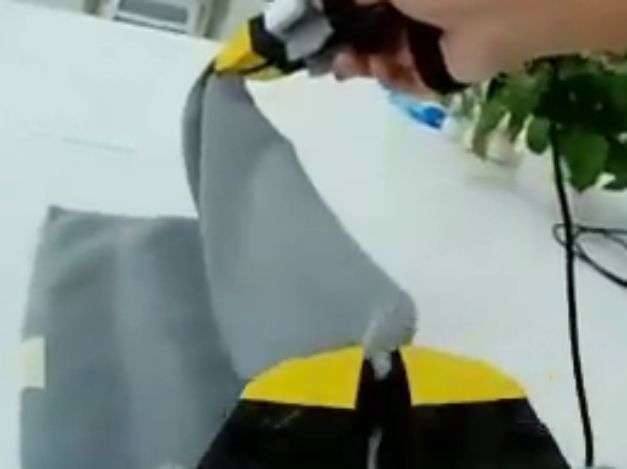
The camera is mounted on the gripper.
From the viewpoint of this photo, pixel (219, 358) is 0.334m away.
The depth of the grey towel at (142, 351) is 0.318m.
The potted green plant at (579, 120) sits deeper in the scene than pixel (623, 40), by 0.464m.
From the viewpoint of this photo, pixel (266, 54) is 0.348m away.
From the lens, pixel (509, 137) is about 0.849m away.
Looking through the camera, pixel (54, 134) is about 0.511m away.
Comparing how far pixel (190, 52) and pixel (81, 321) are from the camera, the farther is pixel (190, 52).
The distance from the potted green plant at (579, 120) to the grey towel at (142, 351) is 0.655m.
